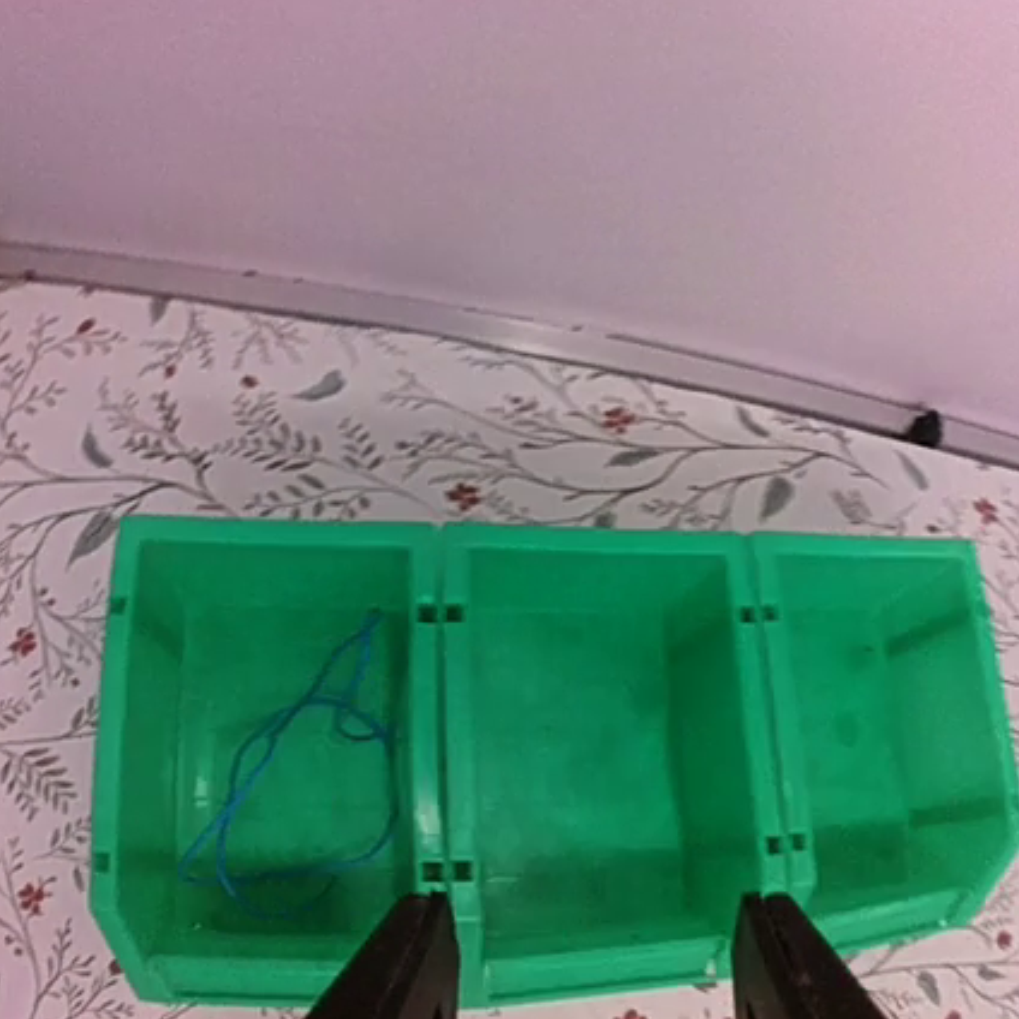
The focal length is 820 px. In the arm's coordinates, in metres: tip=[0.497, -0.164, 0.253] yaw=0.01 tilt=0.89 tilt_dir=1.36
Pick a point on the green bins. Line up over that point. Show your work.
Green bins: pixel (597, 974)
Going straight down, the gripper lands at: (457, 883)
Error right in the picture ≈ 0.059 m
Error up in the picture ≈ -0.038 m
Picture right, in the arm's axes = (cos(yaw), sin(yaw)) = (cos(0.01), sin(0.01)) = (1.000, 0.010)
Picture up, in the arm's axes = (-sin(yaw), cos(yaw)) = (-0.010, 1.000)
Move = error right × picture right + error up × picture up = 0.059 × (1.000, 0.010) + (-0.038) × (-0.010, 1.000) = (0.059, -0.037) m
Target = tip + move = (0.497, -0.164) + (0.059, -0.037) = (0.556, -0.201) m
Length of the move = √(0.059² + (-0.037)²) = 0.070 m
Lined up to begin with (within 0.02 m)? 0.070 ≥ 0.02, so no
